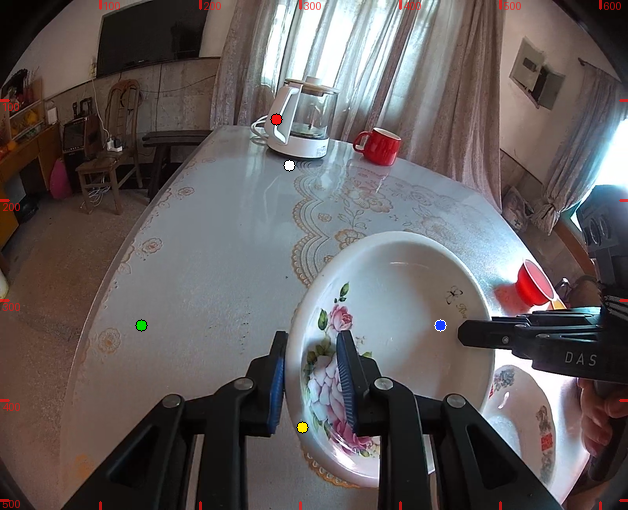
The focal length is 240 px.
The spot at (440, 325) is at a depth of 149 millimetres.
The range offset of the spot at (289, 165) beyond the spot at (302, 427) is 353 millimetres.
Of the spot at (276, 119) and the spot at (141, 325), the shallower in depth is the spot at (141, 325).
